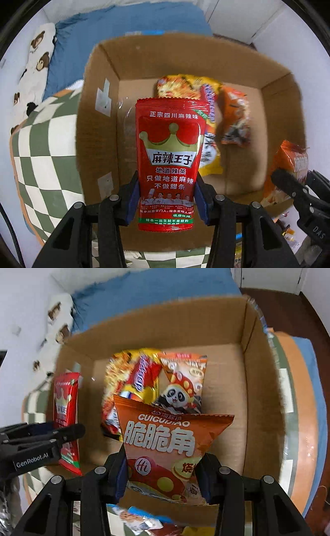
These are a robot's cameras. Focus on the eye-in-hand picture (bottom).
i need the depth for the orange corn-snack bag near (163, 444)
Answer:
87 millimetres
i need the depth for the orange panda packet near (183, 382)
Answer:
219 millimetres
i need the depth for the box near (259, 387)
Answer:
157 millimetres
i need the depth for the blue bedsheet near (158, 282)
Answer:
815 millimetres
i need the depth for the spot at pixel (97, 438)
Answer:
282 millimetres
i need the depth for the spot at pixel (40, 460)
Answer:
88 millimetres
